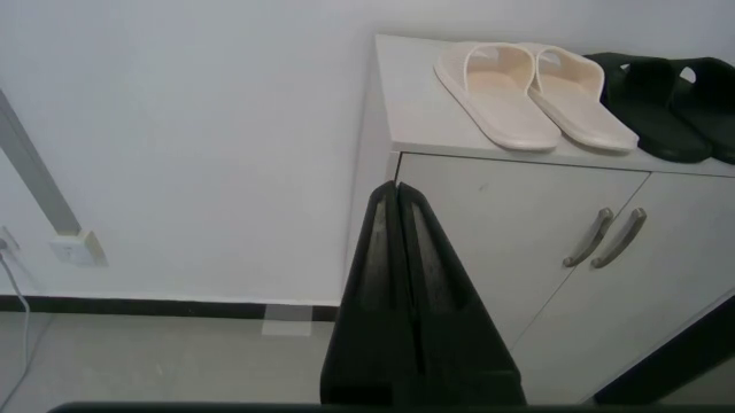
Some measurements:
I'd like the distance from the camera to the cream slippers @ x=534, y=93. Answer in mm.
About 332 mm from the camera.
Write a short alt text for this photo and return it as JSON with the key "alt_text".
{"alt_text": "A robot gripper in front of a white cabinet with two pairs of slippers on top, beside a white wall."}
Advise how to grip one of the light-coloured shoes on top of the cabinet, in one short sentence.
Grasp it gently by the strap or the edge of the sole and lift it straight up.
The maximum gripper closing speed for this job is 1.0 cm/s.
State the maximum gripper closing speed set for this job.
The maximum gripper closing speed is 1.0 cm/s.
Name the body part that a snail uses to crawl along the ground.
A snail crawls on its muscular foot.
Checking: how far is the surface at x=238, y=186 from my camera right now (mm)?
583 mm from the camera.
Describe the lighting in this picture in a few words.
Soft, fairly even indoor light.
